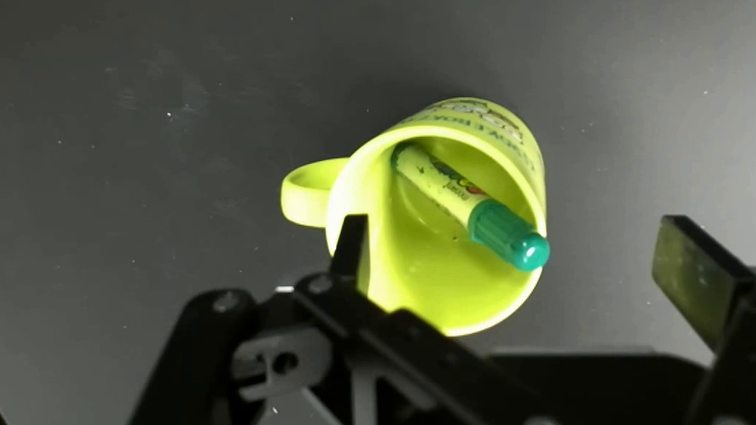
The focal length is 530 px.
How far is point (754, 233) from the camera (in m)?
0.269
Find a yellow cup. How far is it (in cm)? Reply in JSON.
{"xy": [421, 277], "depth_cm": 25.1}
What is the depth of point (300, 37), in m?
0.299
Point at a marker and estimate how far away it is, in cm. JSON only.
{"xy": [450, 186], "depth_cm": 22.7}
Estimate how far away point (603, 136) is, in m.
0.274
